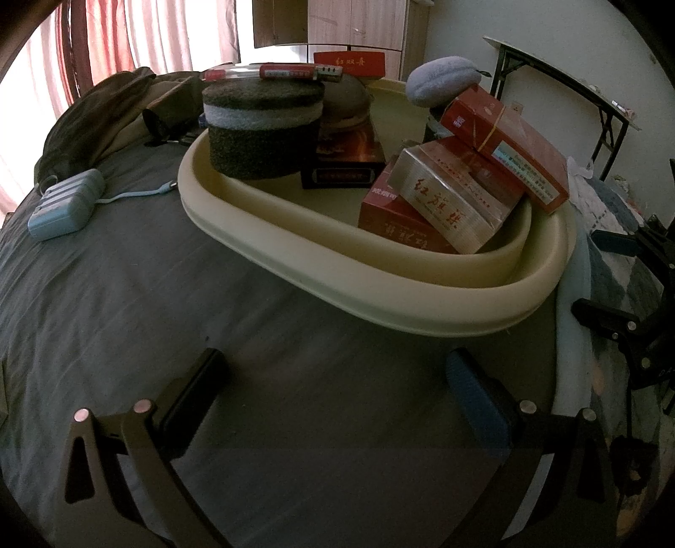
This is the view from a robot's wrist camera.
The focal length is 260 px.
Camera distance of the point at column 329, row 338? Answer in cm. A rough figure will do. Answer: 12
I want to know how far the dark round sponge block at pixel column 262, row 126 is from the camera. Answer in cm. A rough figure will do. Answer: 9
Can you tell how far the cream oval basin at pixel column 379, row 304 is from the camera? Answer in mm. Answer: 69
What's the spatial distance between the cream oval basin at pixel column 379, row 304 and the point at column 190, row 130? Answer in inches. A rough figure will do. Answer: 13
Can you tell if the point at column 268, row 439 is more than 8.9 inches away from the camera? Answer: no
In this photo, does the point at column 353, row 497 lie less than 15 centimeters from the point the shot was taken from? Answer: yes
